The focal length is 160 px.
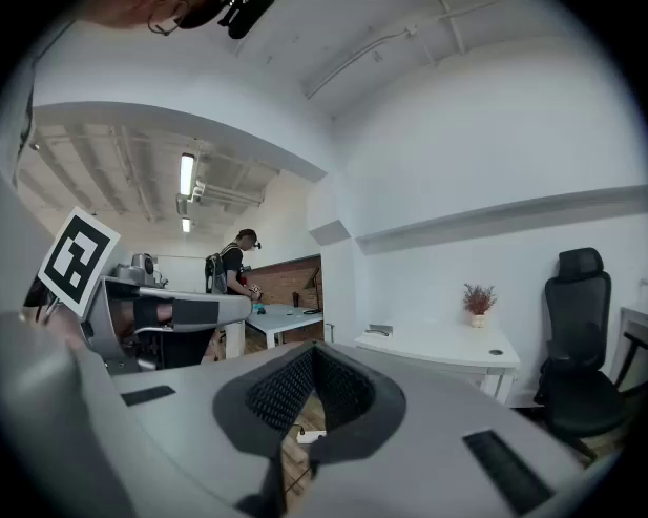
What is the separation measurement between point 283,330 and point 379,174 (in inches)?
62.61

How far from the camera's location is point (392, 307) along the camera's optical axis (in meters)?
1.27

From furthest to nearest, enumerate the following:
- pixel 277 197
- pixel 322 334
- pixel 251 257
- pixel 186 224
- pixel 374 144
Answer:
pixel 186 224
pixel 251 257
pixel 277 197
pixel 322 334
pixel 374 144

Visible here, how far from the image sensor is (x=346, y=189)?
146.3 cm

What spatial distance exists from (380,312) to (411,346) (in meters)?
0.66

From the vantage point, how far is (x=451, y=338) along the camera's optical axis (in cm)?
67.3

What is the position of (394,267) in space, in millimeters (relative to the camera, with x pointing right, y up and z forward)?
(598, -70, 1287)

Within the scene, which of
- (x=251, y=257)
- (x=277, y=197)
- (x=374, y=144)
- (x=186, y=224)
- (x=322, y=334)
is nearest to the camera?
(x=374, y=144)

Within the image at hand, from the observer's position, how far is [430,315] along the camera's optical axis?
1042 millimetres

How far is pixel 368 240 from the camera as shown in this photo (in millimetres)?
1483

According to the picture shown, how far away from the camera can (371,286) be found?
142.7 centimetres

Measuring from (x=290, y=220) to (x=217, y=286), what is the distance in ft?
4.32

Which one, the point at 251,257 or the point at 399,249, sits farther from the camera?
the point at 251,257

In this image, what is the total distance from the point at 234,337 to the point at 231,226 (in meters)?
4.35

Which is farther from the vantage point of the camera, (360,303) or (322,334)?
(322,334)

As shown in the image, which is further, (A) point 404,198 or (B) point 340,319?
(B) point 340,319

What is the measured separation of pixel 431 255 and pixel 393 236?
35.4 cm

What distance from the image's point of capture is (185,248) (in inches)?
163.08

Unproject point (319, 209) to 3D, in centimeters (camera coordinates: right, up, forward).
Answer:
(-3.9, 47.5, 148.4)

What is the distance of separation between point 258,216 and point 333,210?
90.31 inches

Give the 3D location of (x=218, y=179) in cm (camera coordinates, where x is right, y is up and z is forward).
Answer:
(-217.6, 168.5, 273.7)

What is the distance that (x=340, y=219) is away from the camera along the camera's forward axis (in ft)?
4.36

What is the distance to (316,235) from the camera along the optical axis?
1581mm
